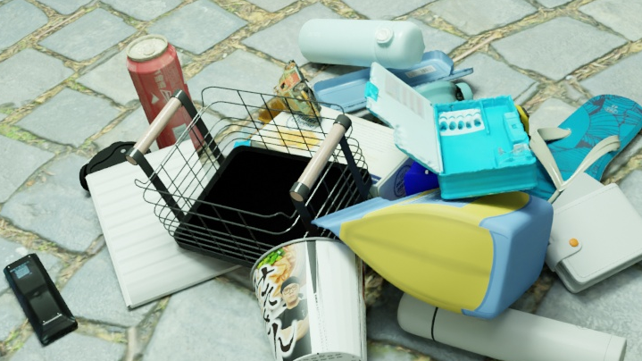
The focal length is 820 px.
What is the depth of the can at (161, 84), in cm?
109.8
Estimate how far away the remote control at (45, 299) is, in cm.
98.0
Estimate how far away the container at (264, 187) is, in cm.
92.3
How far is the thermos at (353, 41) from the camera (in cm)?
118.2
